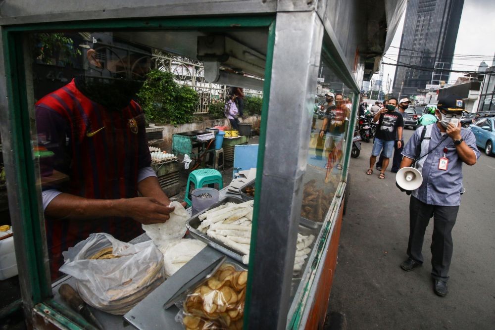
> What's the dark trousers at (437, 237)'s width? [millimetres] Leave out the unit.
452
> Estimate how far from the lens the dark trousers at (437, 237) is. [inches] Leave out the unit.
134.0
